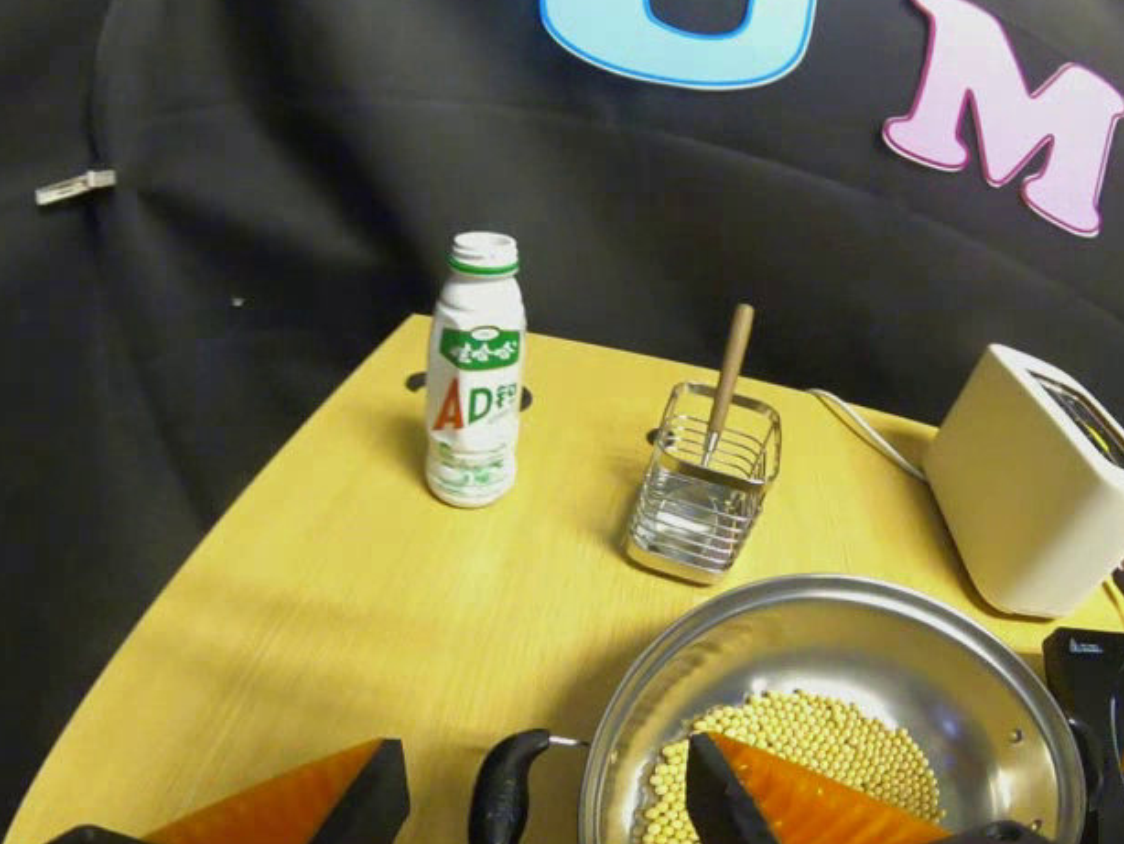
I'm curious how wide the bottle is. In cm, please.
Approx. 5.6 cm
Between the pot and the black handle at (502, 784), what's closest to the camera?
The black handle
What's the z-distance of the white toaster from the camera (cm)?
Approx. 32.1 cm
Find the depth of the bottle. In cm, please.
Approx. 31.7 cm
